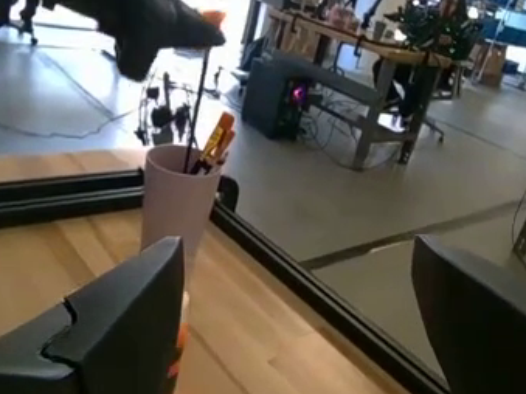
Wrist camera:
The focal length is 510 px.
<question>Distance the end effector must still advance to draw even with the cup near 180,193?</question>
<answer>Around 35.0 cm</answer>
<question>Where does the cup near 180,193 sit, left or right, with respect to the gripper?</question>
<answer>Left</answer>
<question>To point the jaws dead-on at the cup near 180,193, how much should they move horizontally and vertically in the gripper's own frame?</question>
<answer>9.0 cm to the left, 13.0 cm down</answer>
